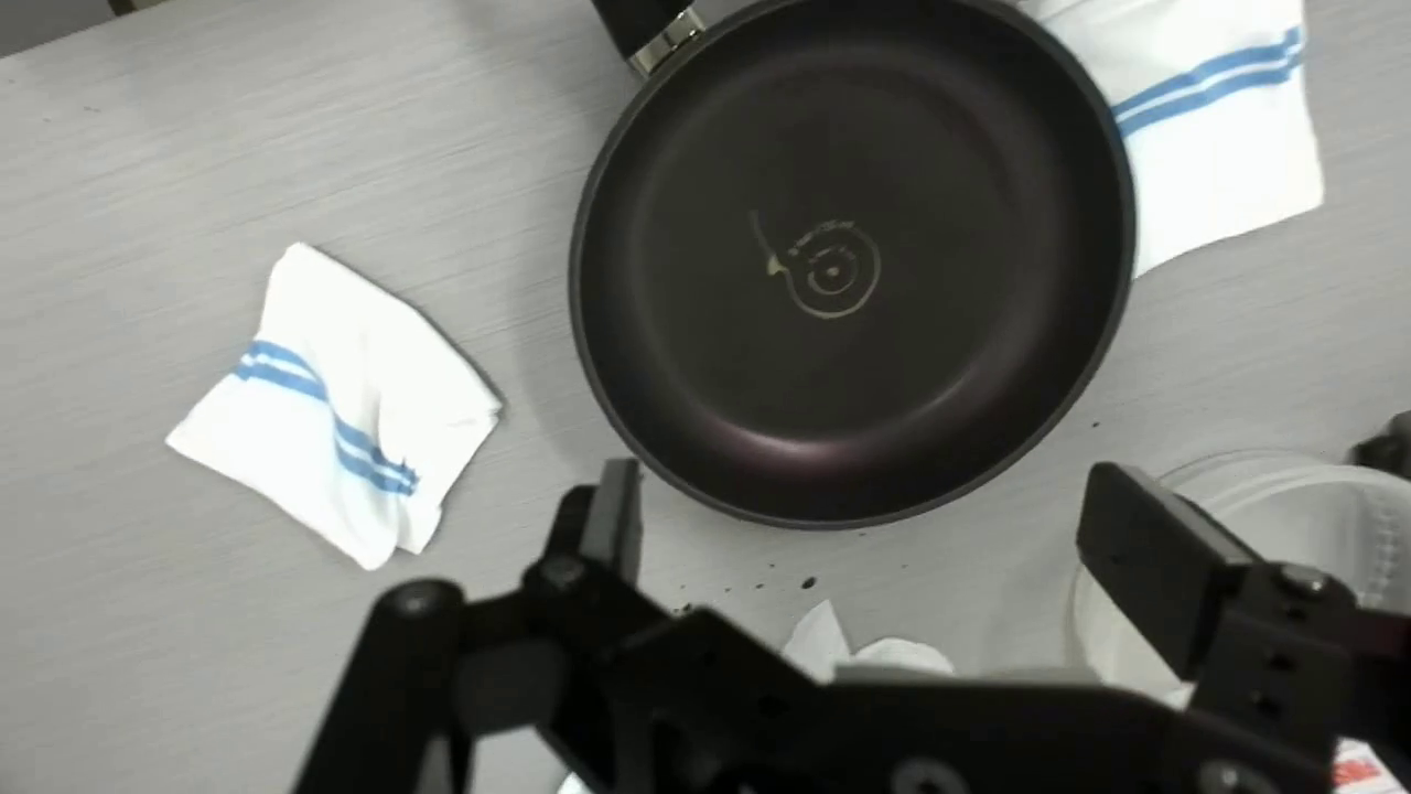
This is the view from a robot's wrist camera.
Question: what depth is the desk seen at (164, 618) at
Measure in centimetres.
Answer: Roughly 56.3 cm.

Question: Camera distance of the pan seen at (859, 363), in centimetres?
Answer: It's about 49.9 cm away.

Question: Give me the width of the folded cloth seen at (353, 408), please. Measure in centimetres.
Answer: About 14.0 cm, judging by the image.

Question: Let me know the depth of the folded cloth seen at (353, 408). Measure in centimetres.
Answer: Somewhere near 46.3 cm.

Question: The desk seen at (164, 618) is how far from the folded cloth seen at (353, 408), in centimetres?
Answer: Approximately 25.0 cm.

